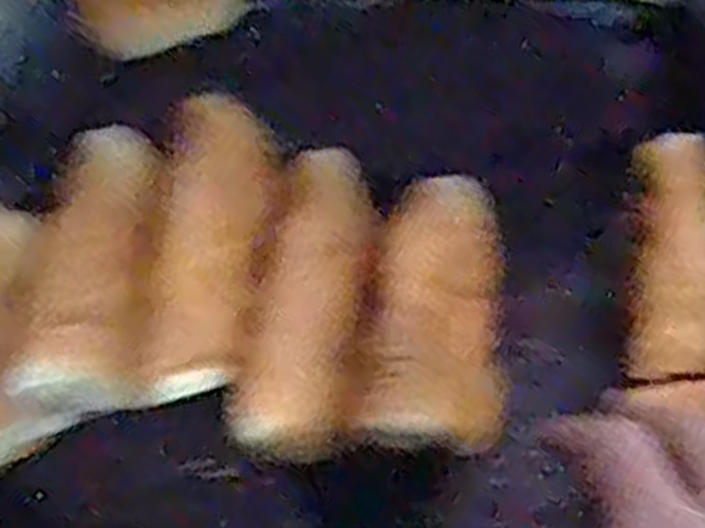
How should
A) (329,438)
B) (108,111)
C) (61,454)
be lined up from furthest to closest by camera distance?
(108,111)
(61,454)
(329,438)

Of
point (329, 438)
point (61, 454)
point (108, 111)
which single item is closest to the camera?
point (329, 438)

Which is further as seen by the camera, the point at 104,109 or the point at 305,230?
the point at 104,109

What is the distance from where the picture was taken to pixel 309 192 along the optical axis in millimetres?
537

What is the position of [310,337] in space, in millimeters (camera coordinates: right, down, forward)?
(-19, 35, 497)

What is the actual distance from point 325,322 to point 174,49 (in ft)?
0.973

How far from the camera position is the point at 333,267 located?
0.513 meters

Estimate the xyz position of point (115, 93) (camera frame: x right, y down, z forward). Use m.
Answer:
(-0.152, -0.109, 0.708)

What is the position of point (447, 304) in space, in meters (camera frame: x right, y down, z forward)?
(0.047, 0.020, 0.522)

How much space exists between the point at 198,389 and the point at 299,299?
0.064m

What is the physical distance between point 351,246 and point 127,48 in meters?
0.255

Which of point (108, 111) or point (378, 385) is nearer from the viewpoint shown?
point (378, 385)

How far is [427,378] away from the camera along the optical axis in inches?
19.96

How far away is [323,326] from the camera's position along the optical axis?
0.498 meters

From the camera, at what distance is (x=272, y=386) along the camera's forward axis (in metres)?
0.488

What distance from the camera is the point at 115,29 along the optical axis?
0.682 metres

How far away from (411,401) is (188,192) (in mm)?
147

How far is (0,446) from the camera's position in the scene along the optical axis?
54.1 centimetres

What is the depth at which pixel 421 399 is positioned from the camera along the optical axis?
0.503m

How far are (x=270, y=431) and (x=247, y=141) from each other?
0.145m

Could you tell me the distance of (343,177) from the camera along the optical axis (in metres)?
0.552

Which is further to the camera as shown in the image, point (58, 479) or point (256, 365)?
point (58, 479)

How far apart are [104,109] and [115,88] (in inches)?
0.65
